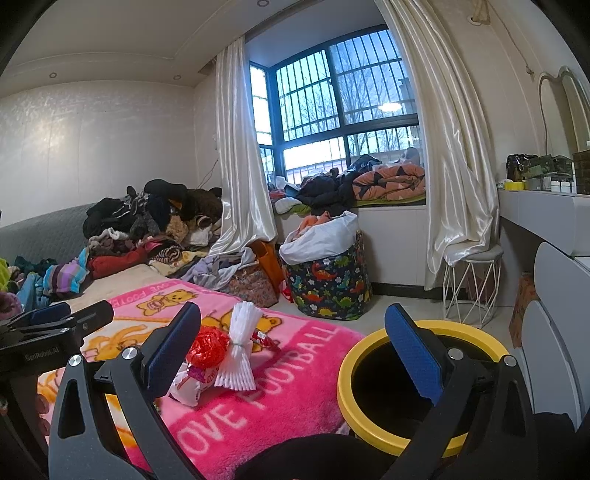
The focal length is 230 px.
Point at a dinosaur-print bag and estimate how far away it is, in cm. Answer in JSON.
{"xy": [330, 287], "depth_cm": 127.0}
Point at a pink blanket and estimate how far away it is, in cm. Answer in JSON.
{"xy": [246, 412], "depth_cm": 23.8}
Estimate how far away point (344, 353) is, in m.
0.365
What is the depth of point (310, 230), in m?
1.281
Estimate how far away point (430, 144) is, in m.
1.002
